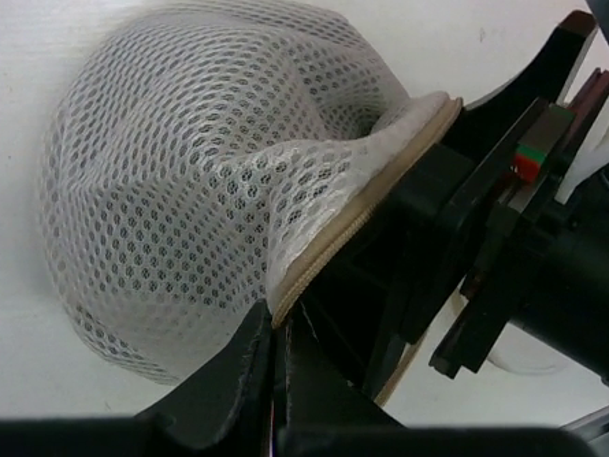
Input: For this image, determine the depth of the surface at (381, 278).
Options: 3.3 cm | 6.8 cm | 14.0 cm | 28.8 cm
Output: 14.0 cm
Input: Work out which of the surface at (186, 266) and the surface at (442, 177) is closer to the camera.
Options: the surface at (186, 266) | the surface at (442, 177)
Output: the surface at (442, 177)
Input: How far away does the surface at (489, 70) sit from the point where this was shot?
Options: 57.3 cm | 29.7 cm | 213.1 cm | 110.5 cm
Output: 29.7 cm
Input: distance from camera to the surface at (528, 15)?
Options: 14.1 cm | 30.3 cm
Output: 30.3 cm
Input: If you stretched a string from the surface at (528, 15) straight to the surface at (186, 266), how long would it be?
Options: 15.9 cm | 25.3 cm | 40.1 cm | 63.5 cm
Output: 25.3 cm
